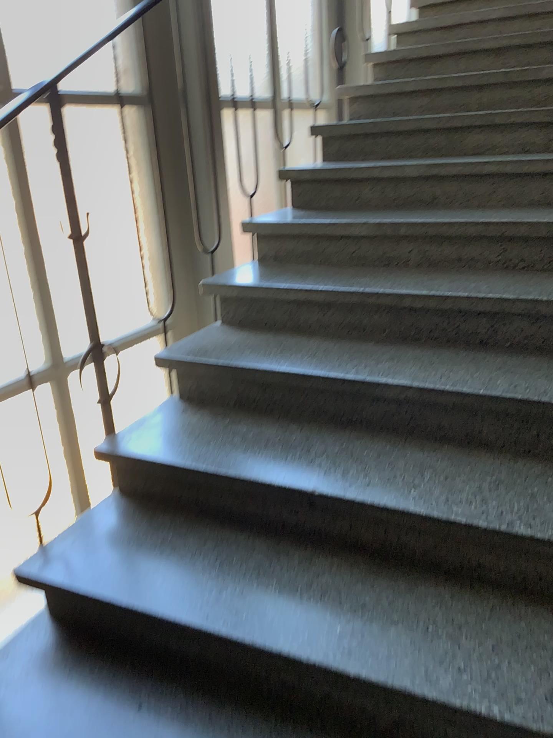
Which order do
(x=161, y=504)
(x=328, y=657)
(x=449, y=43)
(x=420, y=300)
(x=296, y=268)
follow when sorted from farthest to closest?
(x=449, y=43) → (x=296, y=268) → (x=420, y=300) → (x=161, y=504) → (x=328, y=657)

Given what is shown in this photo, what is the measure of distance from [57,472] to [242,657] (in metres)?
1.18

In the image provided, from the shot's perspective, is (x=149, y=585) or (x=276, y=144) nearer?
(x=149, y=585)

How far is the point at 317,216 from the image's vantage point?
7.84 feet

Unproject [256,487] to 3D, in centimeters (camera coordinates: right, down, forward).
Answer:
(-5, 30, 146)

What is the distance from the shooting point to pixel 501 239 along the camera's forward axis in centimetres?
190

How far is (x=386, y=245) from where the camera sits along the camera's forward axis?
6.74ft

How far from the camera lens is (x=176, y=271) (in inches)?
102

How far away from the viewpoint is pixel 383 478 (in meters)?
1.44

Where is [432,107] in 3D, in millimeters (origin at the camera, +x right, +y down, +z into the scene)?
(695, -1126, 2713)

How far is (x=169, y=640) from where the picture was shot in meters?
1.28

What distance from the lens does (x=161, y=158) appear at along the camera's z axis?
7.87ft

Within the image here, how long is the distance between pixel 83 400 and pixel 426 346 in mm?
1162

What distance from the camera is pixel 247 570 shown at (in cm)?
139

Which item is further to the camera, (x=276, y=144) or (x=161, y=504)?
(x=276, y=144)

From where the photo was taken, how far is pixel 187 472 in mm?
1551

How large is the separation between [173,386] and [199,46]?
1.31 m

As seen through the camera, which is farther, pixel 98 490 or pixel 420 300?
pixel 98 490

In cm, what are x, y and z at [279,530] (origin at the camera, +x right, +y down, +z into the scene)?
(1, 41, 148)

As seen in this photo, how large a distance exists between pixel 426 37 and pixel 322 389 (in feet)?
8.23

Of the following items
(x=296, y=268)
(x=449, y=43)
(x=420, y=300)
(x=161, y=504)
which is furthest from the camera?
(x=449, y=43)

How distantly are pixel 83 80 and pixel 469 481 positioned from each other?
182 cm

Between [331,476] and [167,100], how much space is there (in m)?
1.64
